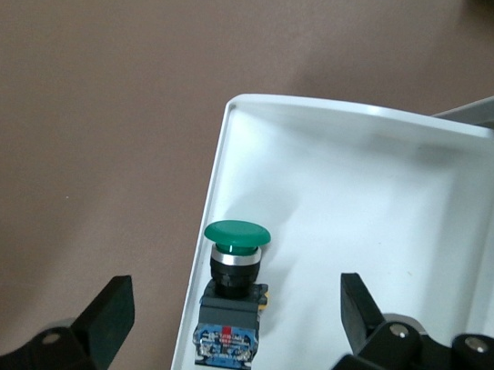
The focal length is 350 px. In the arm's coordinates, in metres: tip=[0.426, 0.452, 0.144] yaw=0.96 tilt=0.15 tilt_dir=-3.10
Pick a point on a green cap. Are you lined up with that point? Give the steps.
Green cap: pixel (236, 237)
Going straight down, the gripper lands at: (244, 263)
Gap right in the picture ≈ -0.004 m
Gap up in the picture ≈ 0.014 m
Picture right, in the arm's axes = (cos(yaw), sin(yaw)) = (cos(0.96), sin(0.96)) = (0.574, 0.819)
Picture up, in the arm's axes = (-sin(yaw), cos(yaw)) = (-0.819, 0.574)
Move = gap right · picture right + gap up · picture up = -0.004 · (0.574, 0.819) + 0.014 · (-0.819, 0.574) = (-0.014, 0.005) m
Target = tip + move = (0.426, 0.452) + (-0.014, 0.005) = (0.412, 0.457) m
Distance to move = √((-0.014)² + 0.005²) = 0.015 m
Lined up (within 0.02 m)? 0.015 < 0.02, so yes
